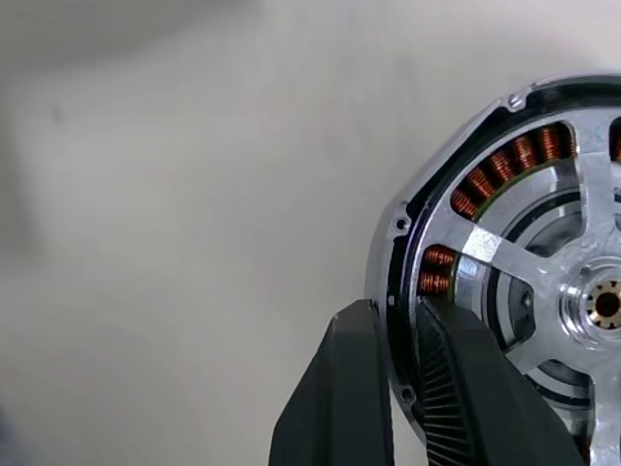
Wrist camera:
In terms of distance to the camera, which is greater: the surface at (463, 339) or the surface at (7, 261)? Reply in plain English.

It would be the surface at (7, 261).

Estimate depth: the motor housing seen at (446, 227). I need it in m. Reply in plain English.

Roughly 0.097 m from the viewpoint.

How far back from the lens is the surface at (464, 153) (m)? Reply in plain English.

The camera is 0.095 m from the surface at (464, 153).

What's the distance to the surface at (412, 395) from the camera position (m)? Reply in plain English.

0.092 m from the camera.

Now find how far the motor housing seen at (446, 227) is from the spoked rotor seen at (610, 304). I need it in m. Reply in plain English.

0.034 m

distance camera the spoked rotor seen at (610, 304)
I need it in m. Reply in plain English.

That's 0.092 m.

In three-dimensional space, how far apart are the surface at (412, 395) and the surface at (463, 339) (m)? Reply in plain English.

roughly 0.023 m

